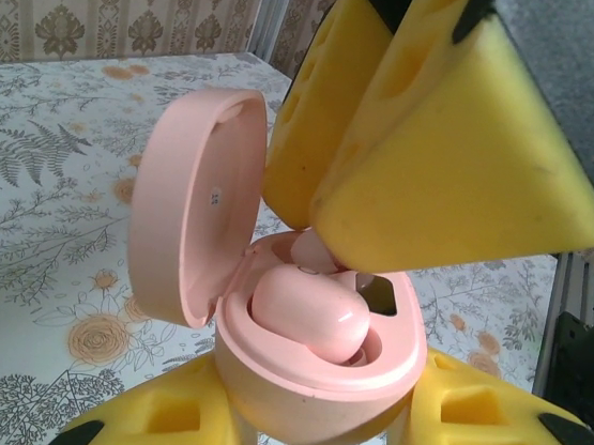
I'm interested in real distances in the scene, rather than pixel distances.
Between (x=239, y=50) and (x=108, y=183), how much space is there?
57.9 cm

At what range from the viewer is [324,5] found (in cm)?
81.5

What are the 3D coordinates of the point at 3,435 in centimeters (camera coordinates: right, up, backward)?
(-16.8, -12.2, -24.4)

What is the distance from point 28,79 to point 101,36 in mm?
169

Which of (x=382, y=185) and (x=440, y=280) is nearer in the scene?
(x=382, y=185)

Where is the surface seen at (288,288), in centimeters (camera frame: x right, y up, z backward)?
(-0.1, -1.1, -7.0)

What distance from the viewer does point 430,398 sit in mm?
66

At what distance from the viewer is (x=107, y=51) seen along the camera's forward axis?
0.661 meters

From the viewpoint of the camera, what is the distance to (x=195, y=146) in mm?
57

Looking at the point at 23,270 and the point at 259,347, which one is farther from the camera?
the point at 23,270

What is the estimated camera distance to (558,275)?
2.053 ft

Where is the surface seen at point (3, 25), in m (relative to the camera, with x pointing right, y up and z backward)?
(-0.369, 0.249, -0.531)

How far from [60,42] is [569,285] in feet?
2.726

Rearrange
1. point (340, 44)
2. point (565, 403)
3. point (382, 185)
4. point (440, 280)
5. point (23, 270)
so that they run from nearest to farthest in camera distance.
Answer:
point (382, 185)
point (340, 44)
point (23, 270)
point (565, 403)
point (440, 280)

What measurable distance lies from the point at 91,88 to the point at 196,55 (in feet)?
0.864

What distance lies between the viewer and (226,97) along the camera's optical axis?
7.0 centimetres

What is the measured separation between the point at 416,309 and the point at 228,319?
1.50 inches

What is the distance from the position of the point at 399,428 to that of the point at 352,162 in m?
0.045

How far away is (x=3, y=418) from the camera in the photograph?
9.85 inches

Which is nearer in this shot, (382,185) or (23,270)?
(382,185)

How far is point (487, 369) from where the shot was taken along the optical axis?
42.0cm

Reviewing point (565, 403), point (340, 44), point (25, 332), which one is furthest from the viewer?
point (565, 403)

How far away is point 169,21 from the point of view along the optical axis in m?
0.718
